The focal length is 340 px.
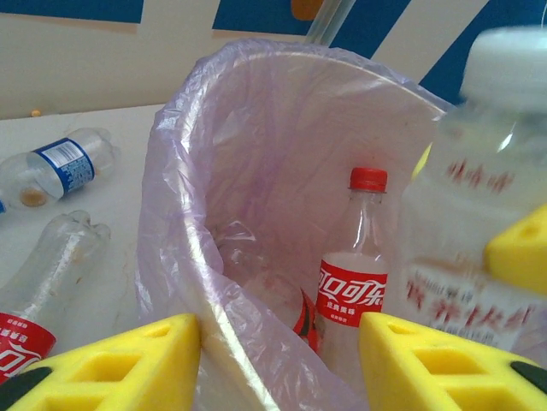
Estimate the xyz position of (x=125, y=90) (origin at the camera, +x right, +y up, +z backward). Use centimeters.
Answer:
(-24.2, 18.6, -54.2)

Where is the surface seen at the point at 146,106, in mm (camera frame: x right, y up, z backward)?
(-216, 167, -567)

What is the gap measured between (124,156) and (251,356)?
0.46 meters

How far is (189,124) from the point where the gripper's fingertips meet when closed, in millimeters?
83

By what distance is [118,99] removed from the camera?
1.794ft

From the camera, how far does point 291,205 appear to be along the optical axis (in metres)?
0.32

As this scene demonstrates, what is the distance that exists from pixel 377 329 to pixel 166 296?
2.42 inches

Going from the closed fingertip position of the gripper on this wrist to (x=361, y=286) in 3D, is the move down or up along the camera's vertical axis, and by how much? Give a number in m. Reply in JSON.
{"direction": "down", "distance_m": 0.030}

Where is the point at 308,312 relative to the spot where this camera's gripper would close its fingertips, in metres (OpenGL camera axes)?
(0.028, -0.058, -0.199)

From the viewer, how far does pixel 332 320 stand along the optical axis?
0.28m

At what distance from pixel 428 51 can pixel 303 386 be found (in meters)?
0.67

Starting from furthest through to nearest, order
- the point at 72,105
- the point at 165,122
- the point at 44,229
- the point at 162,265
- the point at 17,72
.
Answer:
1. the point at 72,105
2. the point at 17,72
3. the point at 44,229
4. the point at 165,122
5. the point at 162,265

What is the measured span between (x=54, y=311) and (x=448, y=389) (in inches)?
12.64

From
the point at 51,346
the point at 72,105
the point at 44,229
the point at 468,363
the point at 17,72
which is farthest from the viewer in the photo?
the point at 72,105

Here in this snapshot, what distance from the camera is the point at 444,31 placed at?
0.58m

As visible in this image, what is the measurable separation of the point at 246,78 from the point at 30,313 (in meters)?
0.25

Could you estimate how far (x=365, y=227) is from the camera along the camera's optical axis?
28.6 cm

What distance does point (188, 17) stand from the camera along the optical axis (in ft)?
1.67

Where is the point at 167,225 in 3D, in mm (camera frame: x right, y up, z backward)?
(-33, -6, -106)

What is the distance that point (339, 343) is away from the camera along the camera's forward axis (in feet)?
0.90

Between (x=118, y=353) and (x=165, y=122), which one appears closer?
(x=118, y=353)

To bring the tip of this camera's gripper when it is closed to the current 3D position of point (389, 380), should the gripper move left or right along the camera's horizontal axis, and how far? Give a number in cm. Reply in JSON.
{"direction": "right", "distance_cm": 2.3}

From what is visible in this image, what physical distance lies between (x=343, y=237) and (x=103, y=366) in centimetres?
24.0

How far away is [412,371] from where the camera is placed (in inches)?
2.40

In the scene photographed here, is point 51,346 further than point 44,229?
No

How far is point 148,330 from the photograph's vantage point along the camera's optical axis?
8.0cm

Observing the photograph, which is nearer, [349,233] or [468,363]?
[468,363]
